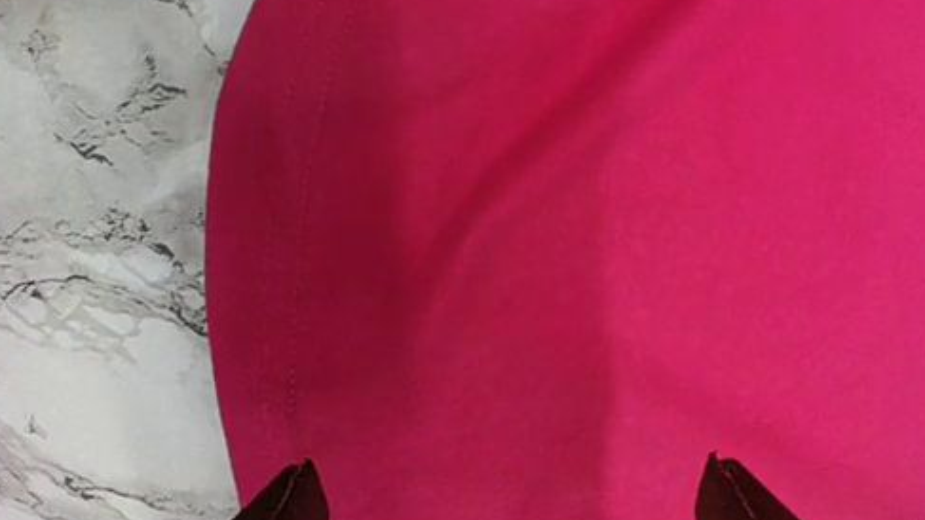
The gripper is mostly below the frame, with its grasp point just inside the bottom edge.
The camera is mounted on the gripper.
The cloth near (660, 126) appears at a camera distance of 14 centimeters.
Laterally, the cloth near (660, 126) lies away from the gripper tips by 3 centimeters to the right.
From the hand camera's perspective, the cloth near (660, 126) is offset from the gripper centerline by 4 centimeters up.
